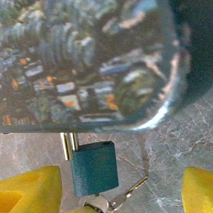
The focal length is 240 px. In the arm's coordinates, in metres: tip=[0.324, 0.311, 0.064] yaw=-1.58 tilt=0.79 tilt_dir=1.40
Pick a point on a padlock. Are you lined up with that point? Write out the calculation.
Padlock: at (93, 168)
Going straight down, the gripper lands at: (183, 136)
Gap right in the picture ≈ -0.028 m
Gap up in the picture ≈ -0.016 m
Picture right, in the arm's axes = (cos(yaw), sin(yaw)) = (cos(-1.58), sin(-1.58)) = (-0.009, -1.000)
Picture up, in the arm's axes = (-sin(yaw), cos(yaw)) = (1.000, -0.009)
Move = gap right × picture right + gap up × picture up = -0.028 × (-0.009, -1.000) + (-0.016) × (1.000, -0.009) = (-0.016, 0.028) m
New position = tip + move = (0.324, 0.311) + (-0.016, 0.028) = (0.308, 0.339) m
Distance to move = √((-0.016)² + 0.028²) = 0.032 m
Lined up (within 0.02 m)? 0.032 ≥ 0.02, so no
